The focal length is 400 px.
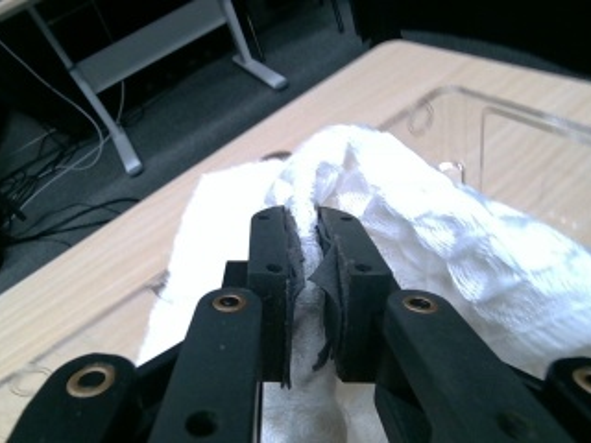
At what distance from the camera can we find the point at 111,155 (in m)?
1.83

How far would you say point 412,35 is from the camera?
1438 mm

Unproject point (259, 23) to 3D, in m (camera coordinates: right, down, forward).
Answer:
(-0.215, -1.169, 2.343)

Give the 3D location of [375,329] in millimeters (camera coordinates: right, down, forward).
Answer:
(15, 21, 79)

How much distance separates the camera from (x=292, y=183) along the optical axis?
114 mm

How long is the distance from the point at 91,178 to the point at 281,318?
1.91m

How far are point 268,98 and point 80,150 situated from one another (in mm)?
991

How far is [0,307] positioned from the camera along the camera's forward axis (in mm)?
384

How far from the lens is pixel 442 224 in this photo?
10.9cm

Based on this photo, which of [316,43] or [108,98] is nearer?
[108,98]

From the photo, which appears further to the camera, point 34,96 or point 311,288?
point 34,96

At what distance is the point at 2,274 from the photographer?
144.2cm

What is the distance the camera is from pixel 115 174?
1.70 metres

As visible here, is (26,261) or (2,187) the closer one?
(26,261)

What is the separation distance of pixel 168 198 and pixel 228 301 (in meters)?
0.38

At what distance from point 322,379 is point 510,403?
47 millimetres

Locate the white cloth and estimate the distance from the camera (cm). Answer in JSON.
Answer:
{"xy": [447, 250], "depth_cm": 10.9}

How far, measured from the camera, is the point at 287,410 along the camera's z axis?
0.297ft
